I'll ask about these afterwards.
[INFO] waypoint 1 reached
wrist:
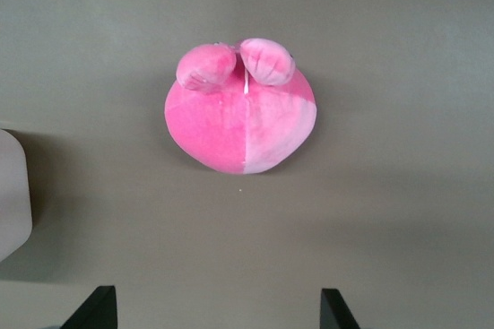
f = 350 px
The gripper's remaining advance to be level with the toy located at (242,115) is 21.5 centimetres.
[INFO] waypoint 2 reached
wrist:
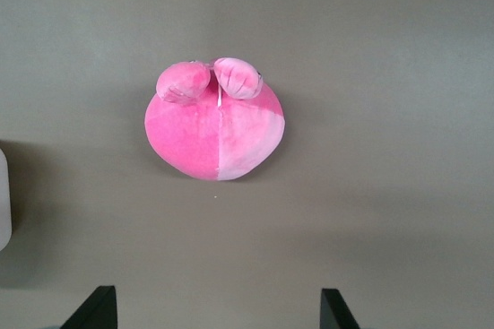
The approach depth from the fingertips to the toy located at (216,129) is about 25.6 centimetres.
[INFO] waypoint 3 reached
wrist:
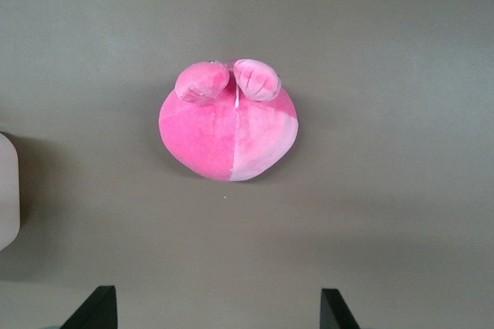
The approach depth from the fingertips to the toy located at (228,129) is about 25.7 centimetres.
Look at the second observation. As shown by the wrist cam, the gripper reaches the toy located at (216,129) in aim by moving up.
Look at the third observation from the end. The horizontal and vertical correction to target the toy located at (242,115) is 1.0 centimetres right and 9.4 centimetres up.
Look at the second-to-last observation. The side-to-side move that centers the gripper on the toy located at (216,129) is 2.1 centimetres left.
